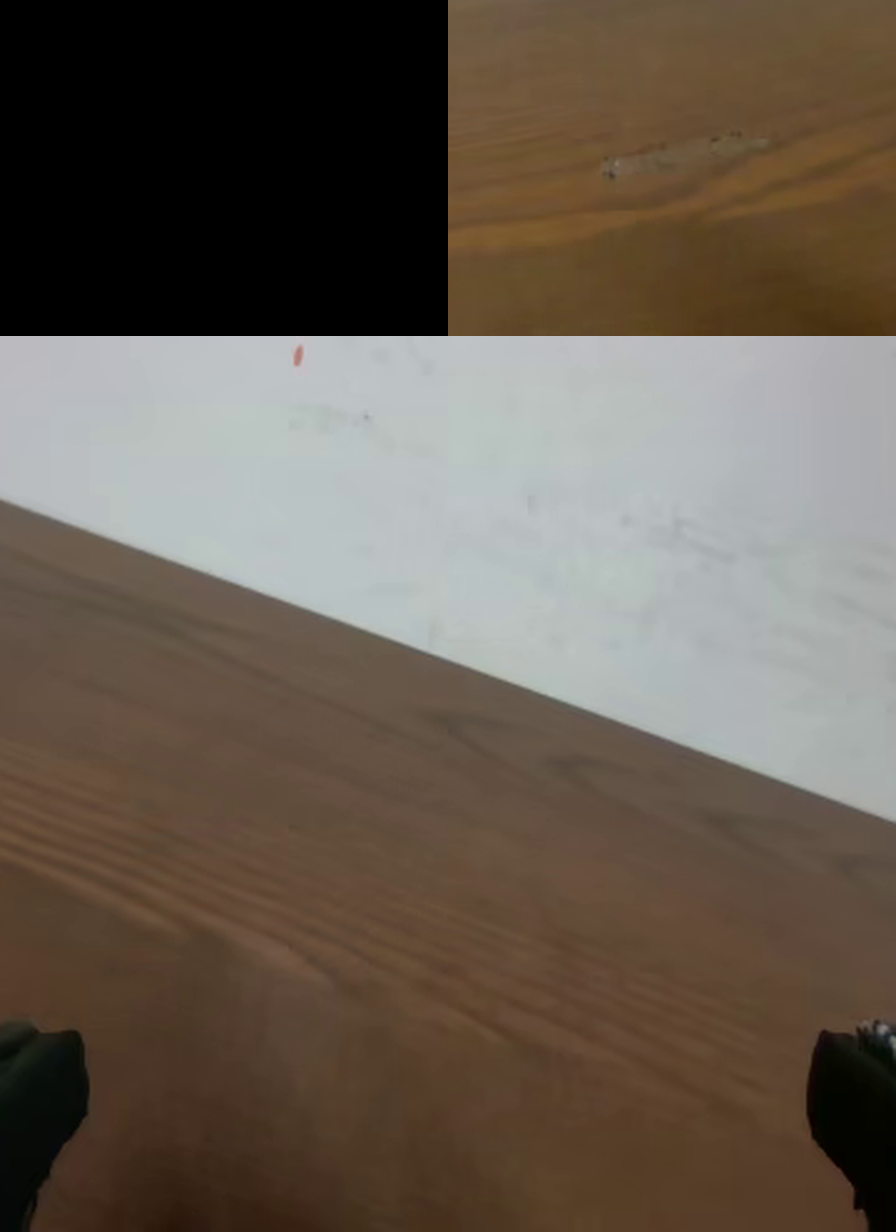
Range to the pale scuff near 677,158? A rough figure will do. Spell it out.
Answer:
thirty-five centimetres
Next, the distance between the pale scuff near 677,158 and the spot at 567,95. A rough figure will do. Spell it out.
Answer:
eight centimetres
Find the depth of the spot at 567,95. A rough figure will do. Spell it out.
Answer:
thirty-nine centimetres
